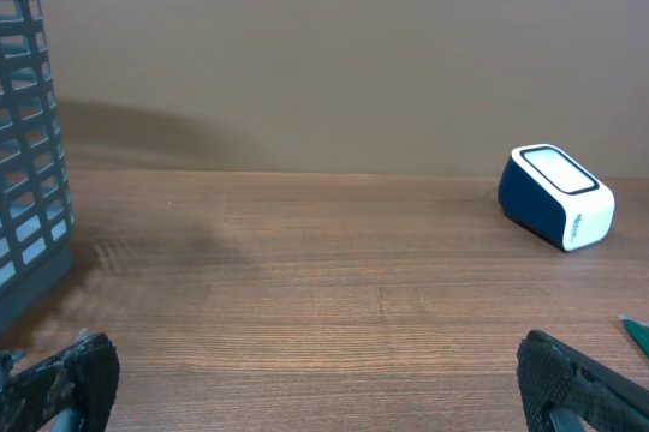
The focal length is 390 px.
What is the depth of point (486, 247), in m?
0.453
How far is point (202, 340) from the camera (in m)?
0.317
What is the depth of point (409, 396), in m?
0.280
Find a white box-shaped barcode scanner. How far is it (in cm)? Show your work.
Position in the image: (555, 199)
Opposite edges: (506, 167), (609, 227)
Apparent span = √((609 − 506)² + (227 − 167)²) = 119 px
True span ≈ 13.7 cm
Depth = focal length × true span ÷ apparent span = 390 × 13.7 ÷ 119 = 44.9 cm
